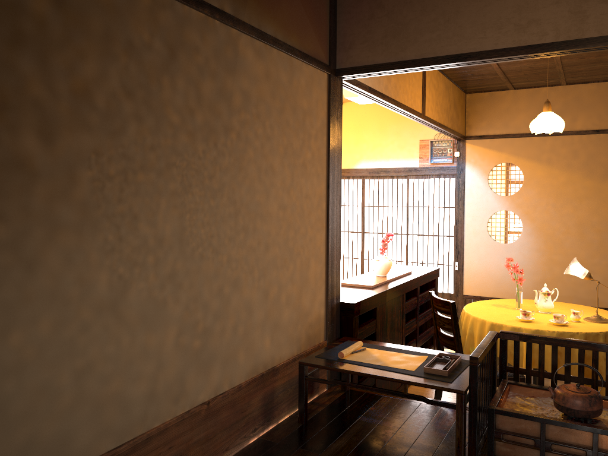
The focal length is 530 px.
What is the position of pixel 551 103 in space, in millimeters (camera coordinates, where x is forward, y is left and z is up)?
(6296, -2965, 1313)

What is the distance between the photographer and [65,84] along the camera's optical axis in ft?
5.50

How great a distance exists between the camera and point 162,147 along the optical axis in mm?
2058

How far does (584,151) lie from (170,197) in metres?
5.58

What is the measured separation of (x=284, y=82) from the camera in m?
2.85

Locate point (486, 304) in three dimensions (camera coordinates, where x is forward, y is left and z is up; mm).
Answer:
(4898, -1699, -852)

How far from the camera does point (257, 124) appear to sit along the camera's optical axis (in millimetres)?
2637

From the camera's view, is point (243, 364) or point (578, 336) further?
point (578, 336)

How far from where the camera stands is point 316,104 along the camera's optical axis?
10.4 ft

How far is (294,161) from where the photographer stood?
296 centimetres

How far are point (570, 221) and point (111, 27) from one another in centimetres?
586

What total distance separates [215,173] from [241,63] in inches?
22.3

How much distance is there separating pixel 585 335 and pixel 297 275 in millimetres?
2328

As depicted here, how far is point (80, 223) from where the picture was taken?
5.70 feet

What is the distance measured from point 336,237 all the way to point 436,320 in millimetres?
1110

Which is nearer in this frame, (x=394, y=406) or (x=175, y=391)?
(x=175, y=391)

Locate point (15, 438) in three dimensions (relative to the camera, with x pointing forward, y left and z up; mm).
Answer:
(1554, 853, -667)

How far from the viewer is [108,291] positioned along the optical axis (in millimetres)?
1842

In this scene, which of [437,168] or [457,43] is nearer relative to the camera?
[457,43]

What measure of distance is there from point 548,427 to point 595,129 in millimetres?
4873

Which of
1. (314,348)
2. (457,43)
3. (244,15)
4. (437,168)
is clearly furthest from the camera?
(437,168)

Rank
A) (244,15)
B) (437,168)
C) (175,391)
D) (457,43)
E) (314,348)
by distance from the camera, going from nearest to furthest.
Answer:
(175,391) < (244,15) < (457,43) < (314,348) < (437,168)

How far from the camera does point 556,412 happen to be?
2.37 metres
